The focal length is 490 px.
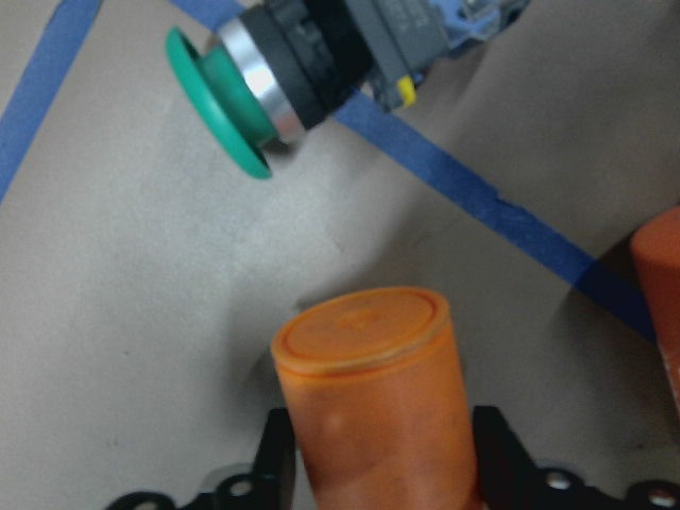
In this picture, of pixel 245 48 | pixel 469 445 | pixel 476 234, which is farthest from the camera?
pixel 476 234

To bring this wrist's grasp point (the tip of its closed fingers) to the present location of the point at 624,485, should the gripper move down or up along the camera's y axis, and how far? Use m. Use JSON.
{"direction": "down", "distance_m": 0.019}

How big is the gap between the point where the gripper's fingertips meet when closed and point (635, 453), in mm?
84

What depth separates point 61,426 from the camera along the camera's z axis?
157 mm

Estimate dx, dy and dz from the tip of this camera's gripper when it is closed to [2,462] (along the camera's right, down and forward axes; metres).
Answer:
(-0.124, 0.010, 0.000)

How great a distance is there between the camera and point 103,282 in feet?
0.478

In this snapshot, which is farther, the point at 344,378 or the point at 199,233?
the point at 199,233

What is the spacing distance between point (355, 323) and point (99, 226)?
79 millimetres

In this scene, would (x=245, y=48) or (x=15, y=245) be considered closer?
(x=245, y=48)

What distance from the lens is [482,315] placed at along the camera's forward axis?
149mm

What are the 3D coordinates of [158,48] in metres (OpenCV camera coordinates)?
(-0.049, -0.055, 0.130)

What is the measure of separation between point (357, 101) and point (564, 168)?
2.40 inches

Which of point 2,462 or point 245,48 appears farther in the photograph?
point 2,462

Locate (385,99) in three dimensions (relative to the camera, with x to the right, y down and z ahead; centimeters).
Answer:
(1.0, -3.6, 11.3)

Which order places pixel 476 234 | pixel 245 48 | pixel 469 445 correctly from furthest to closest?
pixel 476 234, pixel 469 445, pixel 245 48

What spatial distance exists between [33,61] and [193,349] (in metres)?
0.091

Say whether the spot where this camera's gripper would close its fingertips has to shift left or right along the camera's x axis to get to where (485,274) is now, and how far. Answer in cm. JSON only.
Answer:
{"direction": "right", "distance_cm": 3.0}

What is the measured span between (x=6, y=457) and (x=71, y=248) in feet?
0.252

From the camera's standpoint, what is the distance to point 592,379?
0.154 metres

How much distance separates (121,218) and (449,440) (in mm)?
107

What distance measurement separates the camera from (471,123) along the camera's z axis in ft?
0.444

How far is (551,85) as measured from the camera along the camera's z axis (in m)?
0.133

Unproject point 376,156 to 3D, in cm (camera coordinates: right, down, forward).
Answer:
(0.9, -2.8, 13.7)

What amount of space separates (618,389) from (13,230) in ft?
0.621

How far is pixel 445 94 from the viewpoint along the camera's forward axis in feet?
0.437

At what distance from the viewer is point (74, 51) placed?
0.130 meters

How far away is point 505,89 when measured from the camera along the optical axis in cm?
13.3
